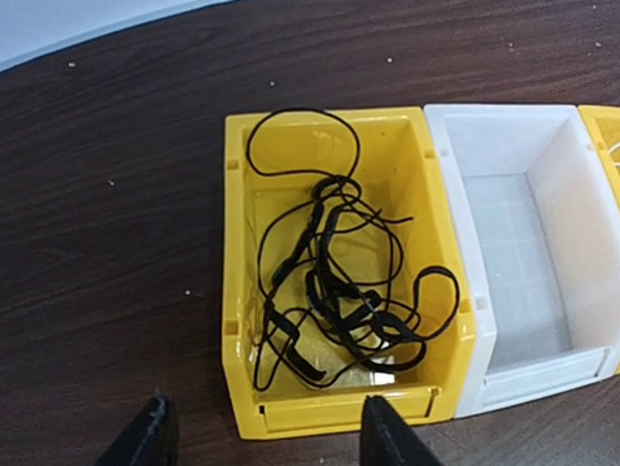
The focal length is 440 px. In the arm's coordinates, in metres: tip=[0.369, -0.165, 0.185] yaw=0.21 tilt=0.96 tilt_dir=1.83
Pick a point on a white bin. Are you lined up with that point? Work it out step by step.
White bin: pixel (557, 288)
Where the gripper would land if it went straight down: (283, 423)
Gap right in the image ≈ 0.201 m
Gap up in the image ≈ 0.076 m
Image right, in the arm's axes = (cos(yaw), sin(yaw)) = (cos(0.21), sin(0.21)) = (0.978, 0.208)
Image up, in the arm's axes = (-sin(yaw), cos(yaw)) = (-0.208, 0.978)
Move = gap right × image right + gap up × image up = 0.201 × (0.978, 0.208) + 0.076 × (-0.208, 0.978) = (0.181, 0.116) m
Target = tip + move = (0.369, -0.165) + (0.181, 0.116) = (0.550, -0.049) m
Length of the move = √(0.181² + 0.116²) = 0.215 m
Lined up (within 0.02 m)? 0.215 ≥ 0.02, so no
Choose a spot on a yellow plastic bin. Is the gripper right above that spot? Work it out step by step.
Yellow plastic bin: pixel (398, 174)
Where the gripper would land if it went straight down: (283, 423)
Gap right in the image ≈ 0.075 m
Gap up in the image ≈ 0.148 m
Image right, in the arm's axes = (cos(yaw), sin(yaw)) = (cos(0.21), sin(0.21)) = (0.978, 0.208)
Image up, in the arm's axes = (-sin(yaw), cos(yaw)) = (-0.208, 0.978)
Move = gap right × image right + gap up × image up = 0.075 × (0.978, 0.208) + 0.148 × (-0.208, 0.978) = (0.043, 0.160) m
Target = tip + move = (0.369, -0.165) + (0.043, 0.160) = (0.412, -0.005) m
Length of the move = √(0.043² + 0.160²) = 0.166 m
Lined up (within 0.02 m)? 0.166 ≥ 0.02, so no
